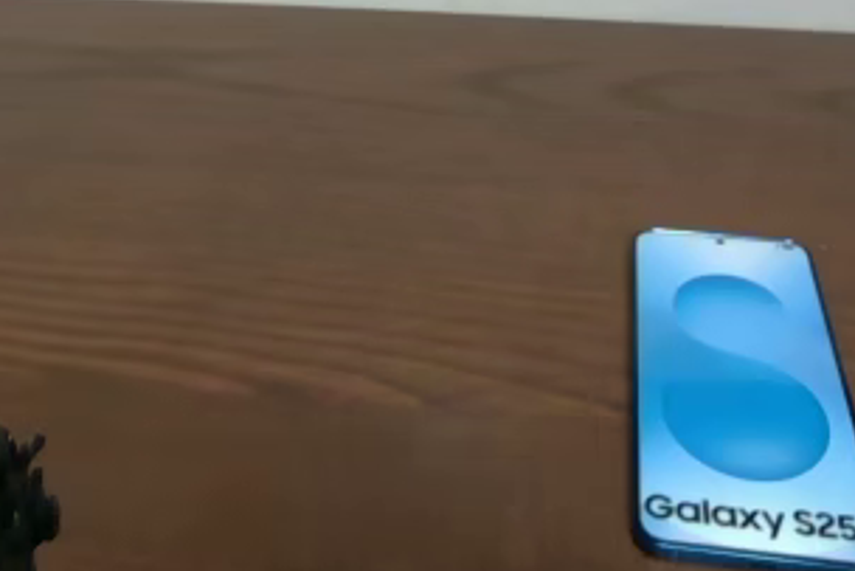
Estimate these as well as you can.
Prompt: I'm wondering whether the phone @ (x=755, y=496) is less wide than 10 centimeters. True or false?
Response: true

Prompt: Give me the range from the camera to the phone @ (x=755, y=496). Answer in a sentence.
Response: The distance from the camera to the phone @ (x=755, y=496) is 27.9 centimeters.

